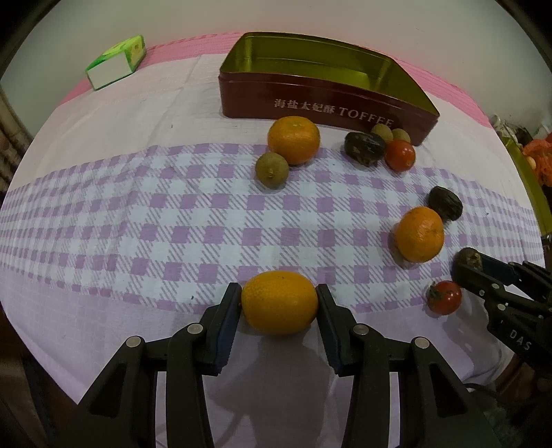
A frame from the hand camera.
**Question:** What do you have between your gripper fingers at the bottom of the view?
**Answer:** A round orange fruit-like item

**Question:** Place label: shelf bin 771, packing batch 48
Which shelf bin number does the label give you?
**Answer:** The label gives shelf bin 771.

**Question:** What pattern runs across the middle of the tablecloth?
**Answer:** Purple and white checks

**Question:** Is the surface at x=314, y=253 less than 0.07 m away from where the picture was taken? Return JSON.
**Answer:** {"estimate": false}

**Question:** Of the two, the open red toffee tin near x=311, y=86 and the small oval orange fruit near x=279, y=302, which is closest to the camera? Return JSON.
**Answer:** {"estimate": "small oval orange fruit"}

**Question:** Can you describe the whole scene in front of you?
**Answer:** A round table is covered with a cloth, with an open dark red tin with a gold-coloured inside near the far edge. Orange, red, green and dark round fruit-like items are scattered in front of it, and a small green and white box sits at the far left. My black gripper is in the foreground around an orange item, and another black gripper reaches in from the right.

